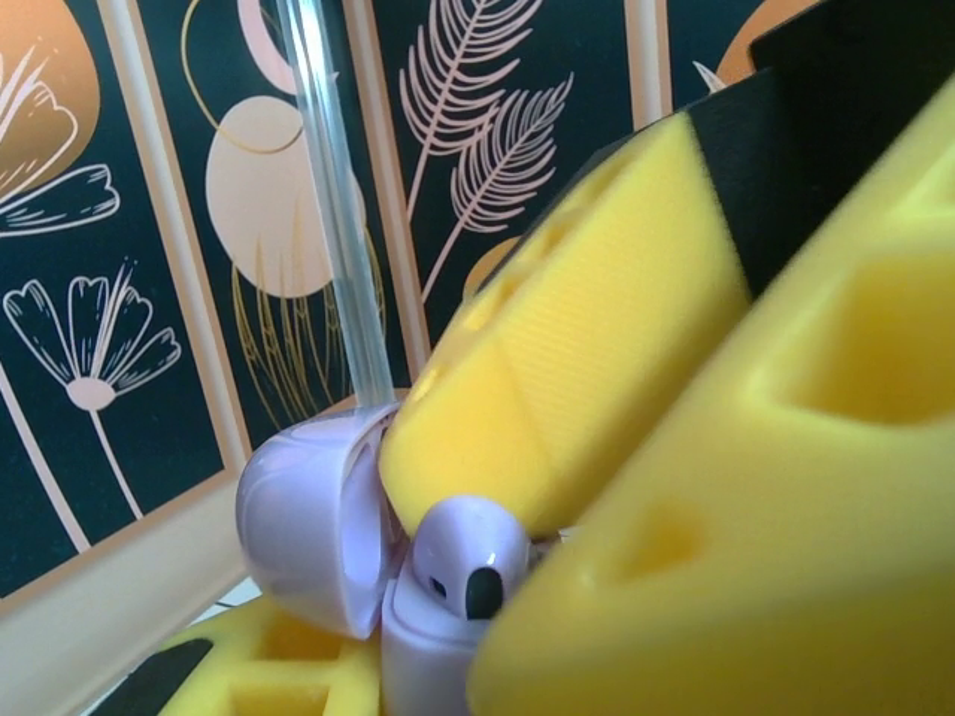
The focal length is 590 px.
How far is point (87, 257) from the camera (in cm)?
53.7
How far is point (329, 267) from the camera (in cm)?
83.7
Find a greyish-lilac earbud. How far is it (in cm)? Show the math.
Location: (472, 545)
Opposite edges: (433, 595), (507, 511)
Apparent span = √((507 − 433)² + (595 − 511)²) = 112 px
True span ≈ 1.3 cm
Distance from the camera = focal length × true span ÷ apparent span = 590 × 1.3 ÷ 112 = 6.8 cm
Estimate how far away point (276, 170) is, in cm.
74.9
